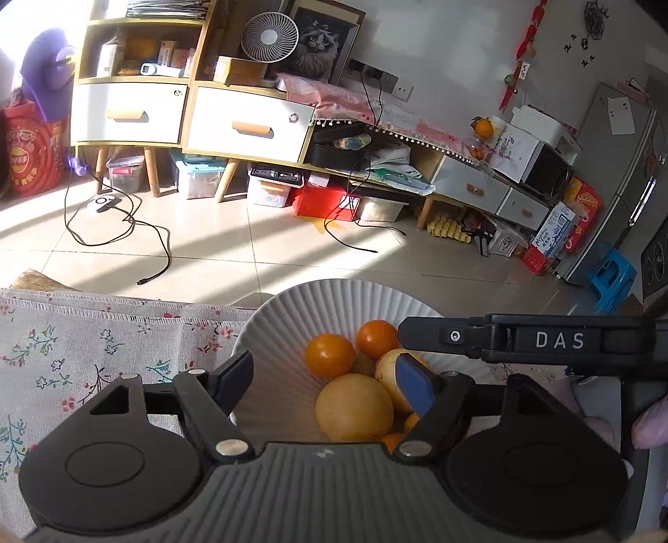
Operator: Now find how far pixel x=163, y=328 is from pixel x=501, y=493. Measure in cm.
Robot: 22.1 cm.
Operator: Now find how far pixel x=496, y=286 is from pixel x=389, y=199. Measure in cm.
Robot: 62.5 cm.
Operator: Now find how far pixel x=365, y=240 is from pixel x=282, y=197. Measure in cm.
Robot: 33.3 cm.
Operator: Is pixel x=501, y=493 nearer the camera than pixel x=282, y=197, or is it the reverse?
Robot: Pixel x=501, y=493.
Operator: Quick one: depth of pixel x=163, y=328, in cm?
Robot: 20.4 cm.
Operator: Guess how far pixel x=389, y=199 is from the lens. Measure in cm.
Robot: 114.7 cm.
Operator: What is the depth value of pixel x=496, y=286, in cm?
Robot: 124.0 cm.
